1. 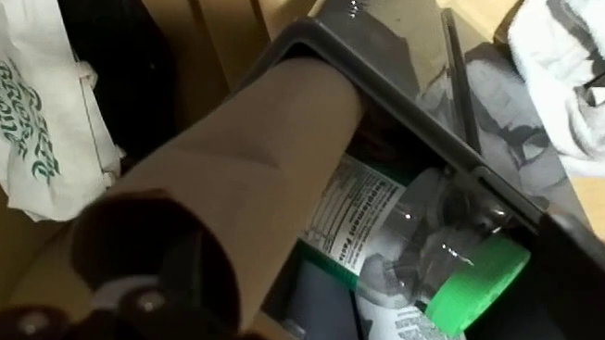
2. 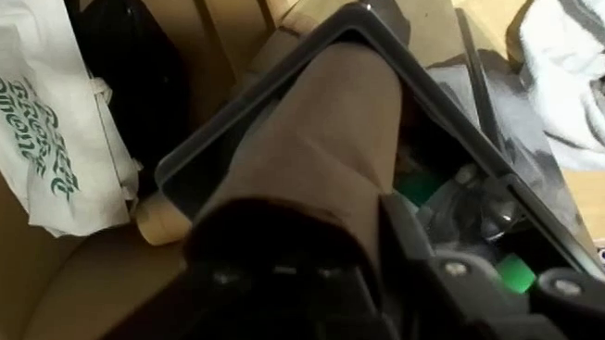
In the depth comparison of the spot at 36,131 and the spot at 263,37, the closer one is the spot at 263,37.
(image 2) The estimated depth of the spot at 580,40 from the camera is 23.9 inches.
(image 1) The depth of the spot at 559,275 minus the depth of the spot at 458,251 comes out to -7.5 inches.
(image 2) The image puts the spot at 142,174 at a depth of 41.3 inches.
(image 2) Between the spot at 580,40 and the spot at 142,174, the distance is 26.4 inches.
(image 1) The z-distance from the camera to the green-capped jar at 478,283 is 13.3 inches.
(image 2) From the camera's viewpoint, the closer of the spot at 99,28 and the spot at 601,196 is the spot at 601,196.
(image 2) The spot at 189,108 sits 40.4 inches from the camera.
